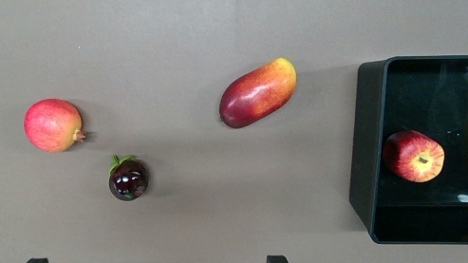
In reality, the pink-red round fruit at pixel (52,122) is 7.7 centimeters wide.
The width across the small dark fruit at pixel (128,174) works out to 5.6 centimeters.
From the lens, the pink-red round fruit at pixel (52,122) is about 50.1 centimeters away.
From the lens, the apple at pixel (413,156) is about 48.8 centimeters away.
